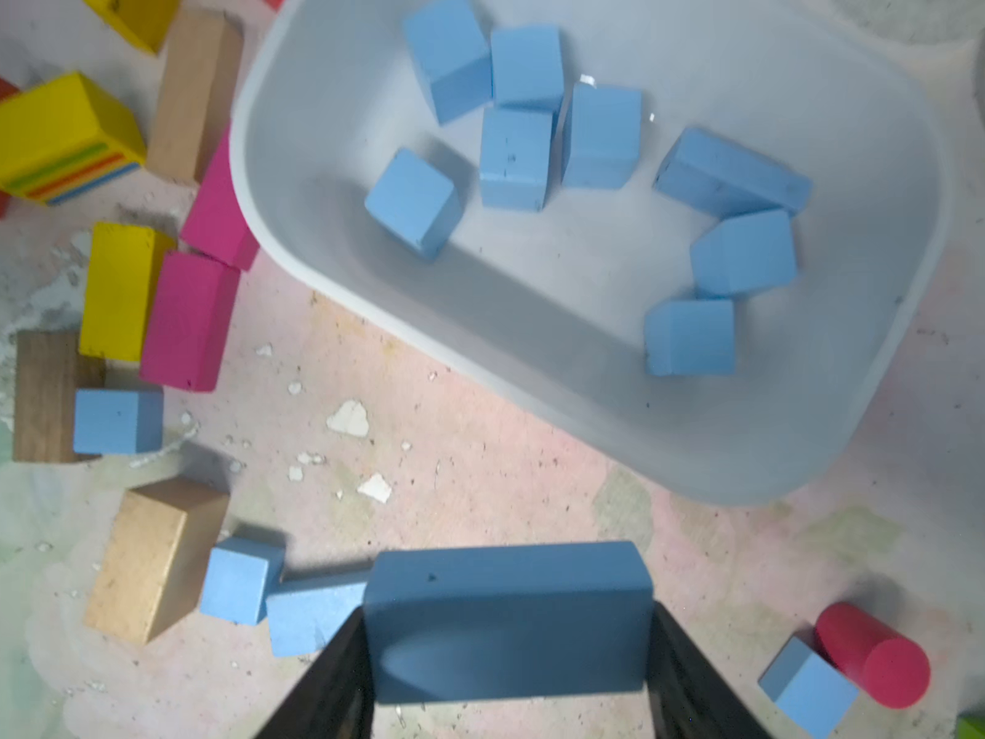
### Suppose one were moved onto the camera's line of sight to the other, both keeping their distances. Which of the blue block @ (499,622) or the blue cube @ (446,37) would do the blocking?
The blue block.

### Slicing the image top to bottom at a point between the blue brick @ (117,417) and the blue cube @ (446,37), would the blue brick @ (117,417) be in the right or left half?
Left.

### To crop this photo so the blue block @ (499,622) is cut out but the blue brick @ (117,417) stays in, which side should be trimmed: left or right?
Right.

